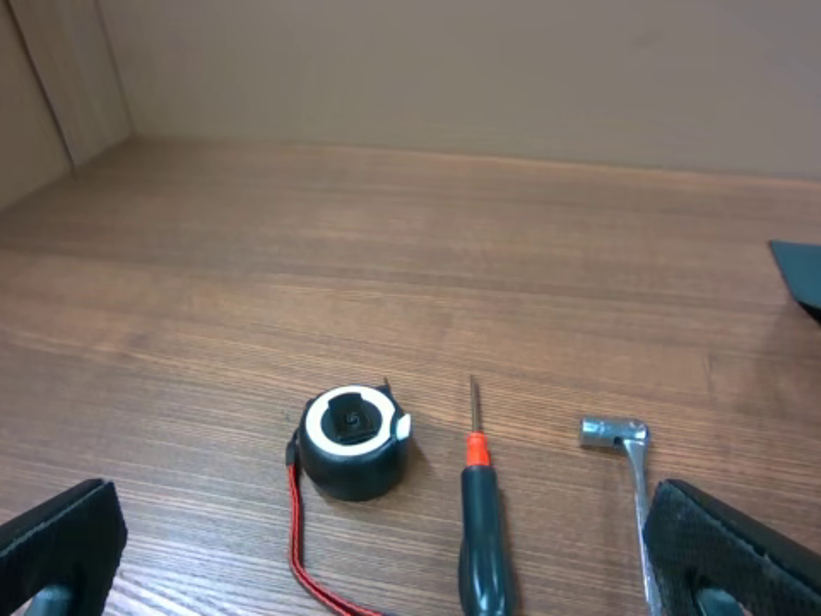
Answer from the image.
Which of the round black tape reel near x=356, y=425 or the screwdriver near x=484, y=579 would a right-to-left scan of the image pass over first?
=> The screwdriver.
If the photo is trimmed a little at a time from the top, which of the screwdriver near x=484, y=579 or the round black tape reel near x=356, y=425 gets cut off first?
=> The round black tape reel.
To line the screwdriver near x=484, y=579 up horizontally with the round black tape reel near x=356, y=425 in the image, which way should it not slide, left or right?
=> Right.
